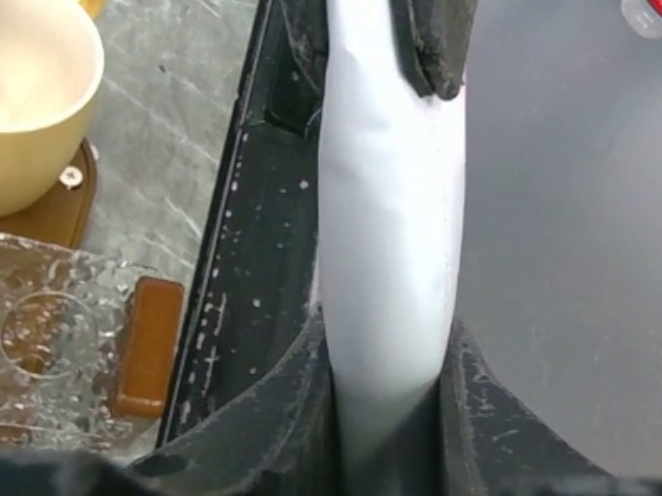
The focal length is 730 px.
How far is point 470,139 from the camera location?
0.57 meters

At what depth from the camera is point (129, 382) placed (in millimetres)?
300

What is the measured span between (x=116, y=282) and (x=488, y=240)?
0.987 ft

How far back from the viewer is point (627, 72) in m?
0.72

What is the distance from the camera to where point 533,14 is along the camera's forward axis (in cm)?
68.3

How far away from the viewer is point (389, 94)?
89 mm

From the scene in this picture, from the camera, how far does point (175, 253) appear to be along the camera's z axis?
436 mm

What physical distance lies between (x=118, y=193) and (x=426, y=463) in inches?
15.25

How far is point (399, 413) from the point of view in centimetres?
10.7

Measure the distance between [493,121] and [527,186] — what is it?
0.06 m

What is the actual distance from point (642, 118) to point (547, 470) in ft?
2.32

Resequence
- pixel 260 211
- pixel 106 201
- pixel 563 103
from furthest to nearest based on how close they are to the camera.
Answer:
pixel 563 103, pixel 260 211, pixel 106 201

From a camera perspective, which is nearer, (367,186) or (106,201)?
(367,186)

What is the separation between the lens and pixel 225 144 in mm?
481

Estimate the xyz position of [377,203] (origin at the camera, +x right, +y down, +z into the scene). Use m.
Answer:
(0.006, -0.006, 0.095)

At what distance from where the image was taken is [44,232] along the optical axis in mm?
381

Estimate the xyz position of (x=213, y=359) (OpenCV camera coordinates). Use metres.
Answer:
(-0.064, 0.062, 0.418)

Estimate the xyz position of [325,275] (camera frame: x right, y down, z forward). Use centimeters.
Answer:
(0.0, 0.4, 10.5)

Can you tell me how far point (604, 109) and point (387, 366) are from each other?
2.103 feet

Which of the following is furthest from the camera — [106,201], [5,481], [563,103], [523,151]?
[563,103]

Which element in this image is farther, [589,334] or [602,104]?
[602,104]

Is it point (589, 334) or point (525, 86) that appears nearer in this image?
point (589, 334)

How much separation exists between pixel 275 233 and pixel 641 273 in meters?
0.33
